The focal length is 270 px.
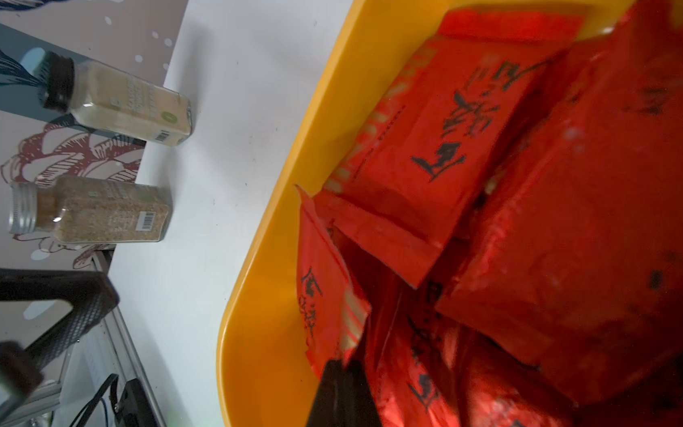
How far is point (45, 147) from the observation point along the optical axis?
339 millimetres

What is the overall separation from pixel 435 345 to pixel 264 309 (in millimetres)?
90

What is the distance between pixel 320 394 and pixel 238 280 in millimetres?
75

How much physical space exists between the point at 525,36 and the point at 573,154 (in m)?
0.06

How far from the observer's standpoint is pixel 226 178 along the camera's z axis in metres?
0.25

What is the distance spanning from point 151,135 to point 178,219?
3.31 inches

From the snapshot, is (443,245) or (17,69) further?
(17,69)

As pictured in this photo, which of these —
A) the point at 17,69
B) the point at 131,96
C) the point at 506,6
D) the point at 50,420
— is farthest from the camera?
the point at 50,420

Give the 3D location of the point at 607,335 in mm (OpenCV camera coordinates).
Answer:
(74, 32, 75)

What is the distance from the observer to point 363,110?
0.421 ft

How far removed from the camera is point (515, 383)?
0.11 metres

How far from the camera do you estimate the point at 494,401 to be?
10.6 centimetres

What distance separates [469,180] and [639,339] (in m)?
0.06

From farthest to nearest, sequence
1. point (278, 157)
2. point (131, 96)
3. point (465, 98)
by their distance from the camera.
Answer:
point (131, 96)
point (278, 157)
point (465, 98)

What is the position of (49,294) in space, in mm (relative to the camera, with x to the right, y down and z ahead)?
(-112, 29, 103)

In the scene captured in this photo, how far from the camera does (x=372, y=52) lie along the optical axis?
0.12 metres

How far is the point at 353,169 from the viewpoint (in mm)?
110

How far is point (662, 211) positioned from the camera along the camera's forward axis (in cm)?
6.9

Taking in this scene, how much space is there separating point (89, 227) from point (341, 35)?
29.0 centimetres

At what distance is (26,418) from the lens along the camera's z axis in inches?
18.64

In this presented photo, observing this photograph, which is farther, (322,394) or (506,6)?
(506,6)

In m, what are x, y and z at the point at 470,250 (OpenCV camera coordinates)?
(0.041, 0.011, 0.086)

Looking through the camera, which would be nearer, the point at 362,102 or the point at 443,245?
the point at 443,245
